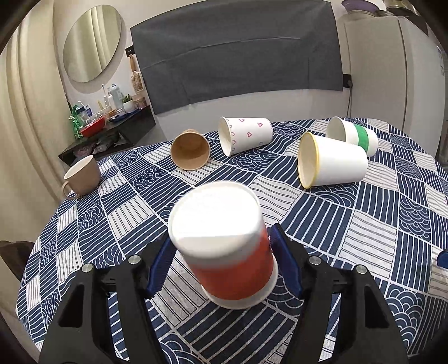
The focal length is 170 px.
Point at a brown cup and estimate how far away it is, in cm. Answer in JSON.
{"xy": [190, 151], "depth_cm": 32.2}
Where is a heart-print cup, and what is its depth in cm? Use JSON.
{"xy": [244, 134], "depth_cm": 28.8}
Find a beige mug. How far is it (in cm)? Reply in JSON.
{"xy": [81, 175], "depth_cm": 29.4}
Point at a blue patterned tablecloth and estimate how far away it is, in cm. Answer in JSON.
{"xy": [363, 223], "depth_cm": 15.1}
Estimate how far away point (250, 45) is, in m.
0.67
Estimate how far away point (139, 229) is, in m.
0.22
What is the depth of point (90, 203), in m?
0.29
